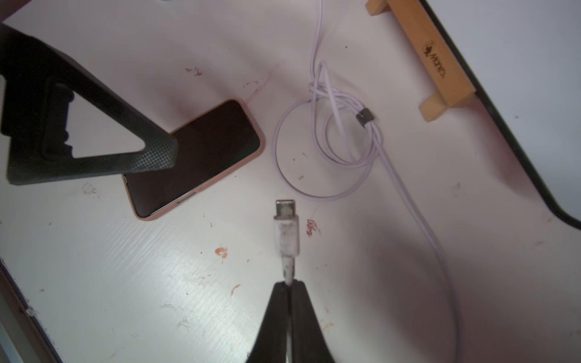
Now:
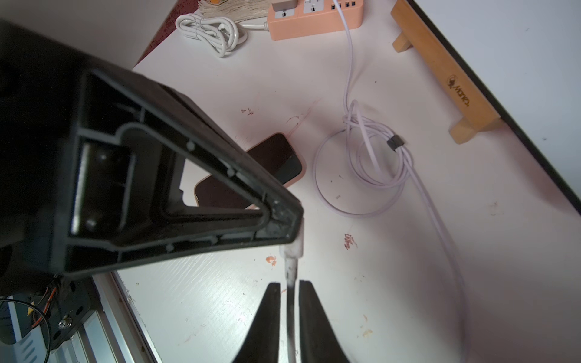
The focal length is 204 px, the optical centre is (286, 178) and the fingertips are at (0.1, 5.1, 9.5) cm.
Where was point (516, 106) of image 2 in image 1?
[492, 79]
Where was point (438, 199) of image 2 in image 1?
[406, 180]
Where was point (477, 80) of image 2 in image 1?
[454, 48]
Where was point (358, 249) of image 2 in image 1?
[321, 236]
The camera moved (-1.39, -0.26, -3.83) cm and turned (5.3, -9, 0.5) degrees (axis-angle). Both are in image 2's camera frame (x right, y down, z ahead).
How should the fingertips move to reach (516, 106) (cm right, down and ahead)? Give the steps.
In image 1: (492, 79)
Lens distortion: small
With the camera's turn undone = (492, 79) rotated by (-5.3, 9, -0.5) degrees = (556, 82)
Parallax in x = 556 - 516 = 40 px
Pixels from centre = 556 - 286 = 270 px
Depth = (focal length * move right - pixels from centre * move ahead) / parallax = (204 * (-1.39) - 270 * (-3.83)) / 40 = (-283.56 - (-1034.1)) / 40 = 750.54 / 40 = 18.8 cm
Right of the camera ≈ 21.3 cm
Down from the camera ≈ -6.2 cm
Offset = (right, down, depth) - fingertips = (21.3, -6.2, 18.8) - (0.1, 5.1, 9.5) = (21.2, -11.3, 9.3) cm
Between the fingers? no
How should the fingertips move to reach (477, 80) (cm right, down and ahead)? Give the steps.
In image 1: (454, 48)
Lens distortion: small
With the camera's turn undone = (454, 48) rotated by (-5.3, 9, -0.5) degrees = (502, 54)
Parallax in y = 54 - 80 = -26 px
Pixels from centre = 54 - 178 = -124 px
Depth = (focal length * move down - pixels from centre * move ahead) / parallax = (204 * (-0.26) - (-124) * (-3.83)) / (-26) = (-53.04 - 474.92) / (-26) = -527.96 / (-26) = 20.3 cm
Right of the camera ≈ 19.1 cm
Down from the camera ≈ -9.1 cm
Offset = (right, down, depth) - fingertips = (19.1, -9.1, 20.3) - (0.1, 5.1, 9.5) = (19.0, -14.2, 10.8) cm
Between the fingers? no
